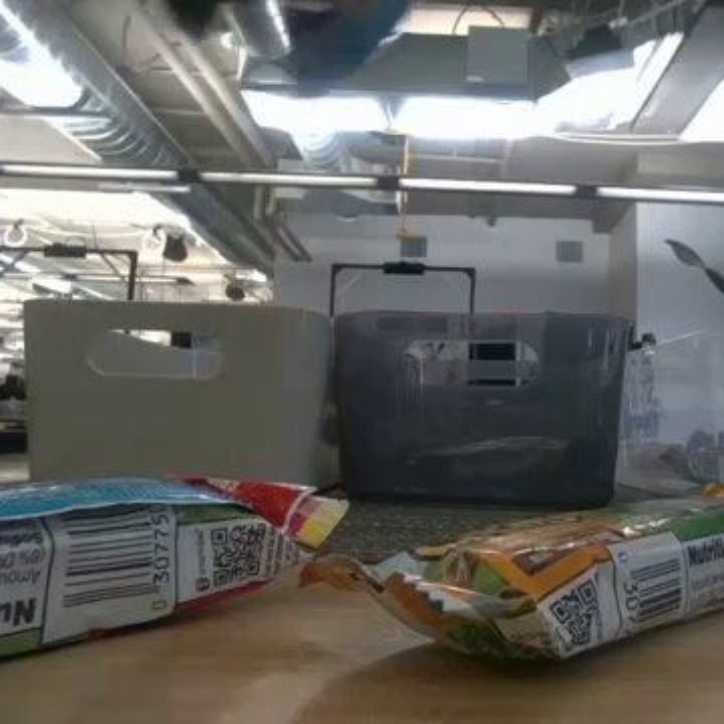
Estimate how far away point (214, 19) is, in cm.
26.2
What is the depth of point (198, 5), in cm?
24.9
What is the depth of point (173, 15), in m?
0.263
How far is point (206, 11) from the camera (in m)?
0.252
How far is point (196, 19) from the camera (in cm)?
25.5
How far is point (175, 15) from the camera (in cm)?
26.2
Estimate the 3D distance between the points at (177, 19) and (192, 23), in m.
0.008
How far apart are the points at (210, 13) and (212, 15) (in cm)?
0.3
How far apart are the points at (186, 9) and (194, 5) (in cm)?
0.4
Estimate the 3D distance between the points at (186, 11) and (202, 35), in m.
0.020
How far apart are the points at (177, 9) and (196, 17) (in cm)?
0.8
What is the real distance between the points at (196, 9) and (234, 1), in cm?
3.4
